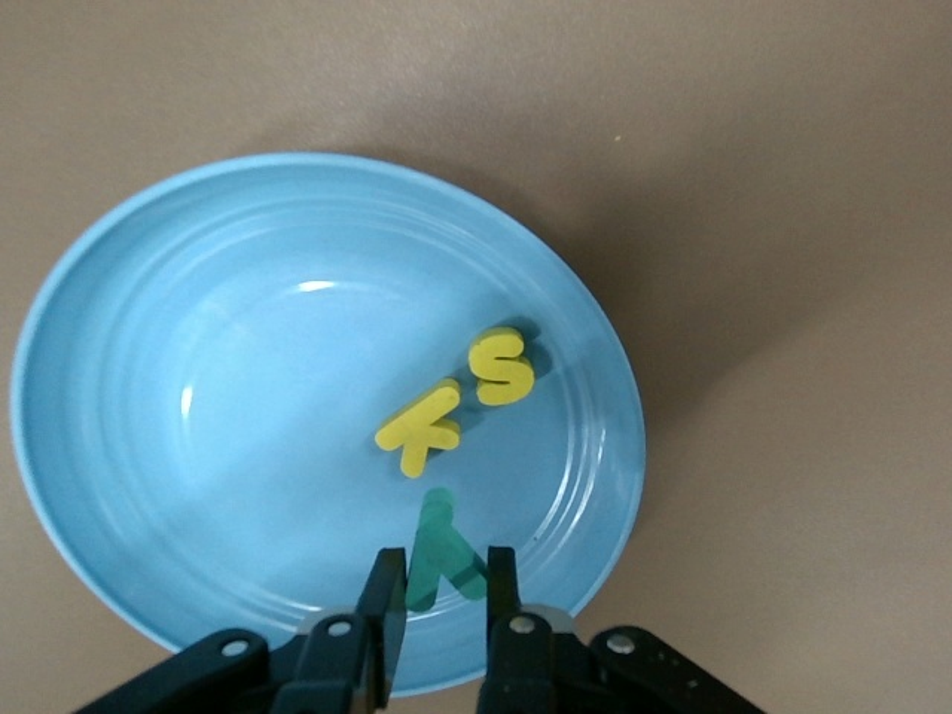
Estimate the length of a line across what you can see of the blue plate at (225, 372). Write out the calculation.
Physical size ≈ 18.7 cm
Opposite edges: (10, 424), (629, 365)
Size in the image = sqrt((629 - 10)^2 + (424 - 365)^2) = 622 px
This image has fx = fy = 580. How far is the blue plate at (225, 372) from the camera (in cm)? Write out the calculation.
Distance from the camera = focal length * physical size / size in the image = 580 * 18.7 / 622 = 17.4 cm
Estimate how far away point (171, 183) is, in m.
0.15
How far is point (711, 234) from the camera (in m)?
0.18
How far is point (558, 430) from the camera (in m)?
0.20
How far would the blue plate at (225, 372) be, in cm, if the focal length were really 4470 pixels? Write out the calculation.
Distance from the camera = focal length * physical size / size in the image = 4470 * 18.7 / 622 = 134.4 cm
